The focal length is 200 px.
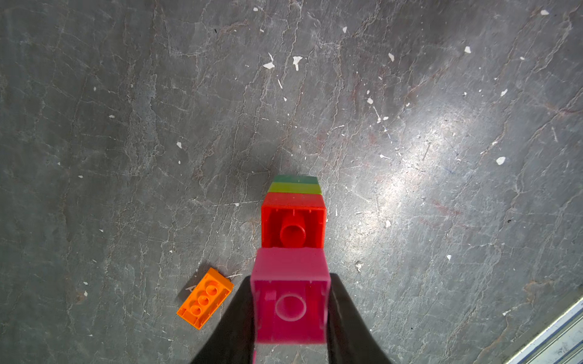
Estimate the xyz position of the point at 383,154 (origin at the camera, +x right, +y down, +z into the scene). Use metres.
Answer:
(0.086, -0.017, 0.188)

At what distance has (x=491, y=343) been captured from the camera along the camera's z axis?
0.222 m

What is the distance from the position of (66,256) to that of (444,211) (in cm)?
41.0

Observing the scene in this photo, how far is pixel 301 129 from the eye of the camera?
0.188 metres

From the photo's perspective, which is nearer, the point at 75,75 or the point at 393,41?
the point at 393,41

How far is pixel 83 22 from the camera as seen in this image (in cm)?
18.0

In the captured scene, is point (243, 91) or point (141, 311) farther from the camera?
point (141, 311)

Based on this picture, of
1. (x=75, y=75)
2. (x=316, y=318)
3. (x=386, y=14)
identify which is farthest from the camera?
(x=75, y=75)

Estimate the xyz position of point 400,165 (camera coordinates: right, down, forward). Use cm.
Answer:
(10.2, -0.8, 18.9)

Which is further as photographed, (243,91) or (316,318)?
(243,91)

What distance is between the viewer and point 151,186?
20.9 cm

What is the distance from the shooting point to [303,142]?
19.0cm

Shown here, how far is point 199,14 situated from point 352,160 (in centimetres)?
17.9

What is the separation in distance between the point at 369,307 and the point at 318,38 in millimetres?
257

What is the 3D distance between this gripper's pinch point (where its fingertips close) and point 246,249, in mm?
134

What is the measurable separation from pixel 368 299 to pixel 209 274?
0.563ft

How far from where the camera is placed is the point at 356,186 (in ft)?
0.642

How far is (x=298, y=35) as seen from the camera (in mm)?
173

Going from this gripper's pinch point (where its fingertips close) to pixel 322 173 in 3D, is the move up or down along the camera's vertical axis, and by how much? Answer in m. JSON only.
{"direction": "up", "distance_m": 0.052}

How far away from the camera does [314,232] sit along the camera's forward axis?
0.101 metres

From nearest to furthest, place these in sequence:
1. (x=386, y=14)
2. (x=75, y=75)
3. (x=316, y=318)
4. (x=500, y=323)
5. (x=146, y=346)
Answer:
1. (x=316, y=318)
2. (x=386, y=14)
3. (x=75, y=75)
4. (x=500, y=323)
5. (x=146, y=346)

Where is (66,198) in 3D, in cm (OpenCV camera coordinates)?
(-24.0, 2.5, 21.8)

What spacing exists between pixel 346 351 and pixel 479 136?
20.7 centimetres

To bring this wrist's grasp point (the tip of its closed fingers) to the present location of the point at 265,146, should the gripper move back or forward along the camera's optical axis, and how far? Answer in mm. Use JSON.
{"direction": "forward", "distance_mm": 98}

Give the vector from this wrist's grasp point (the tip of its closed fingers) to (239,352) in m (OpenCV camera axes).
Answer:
(-0.018, 0.006, -0.026)

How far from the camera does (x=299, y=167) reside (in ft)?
0.641

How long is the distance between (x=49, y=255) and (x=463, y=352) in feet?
1.575
